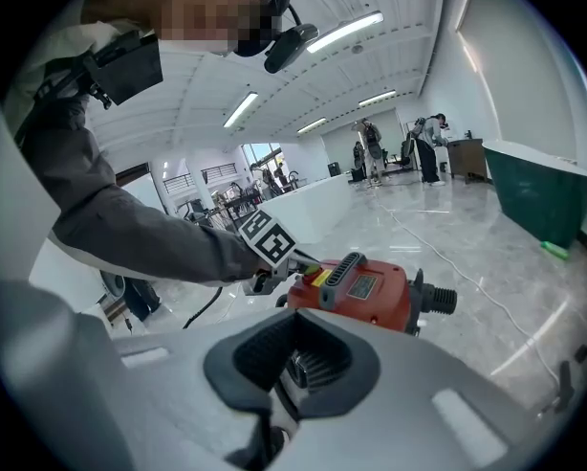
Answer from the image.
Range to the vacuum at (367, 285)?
24.4 cm
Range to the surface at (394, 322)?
17.8 cm
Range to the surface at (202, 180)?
322.4 cm
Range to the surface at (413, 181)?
263.9 cm
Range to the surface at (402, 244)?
93.6 cm
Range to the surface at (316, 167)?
603.4 cm
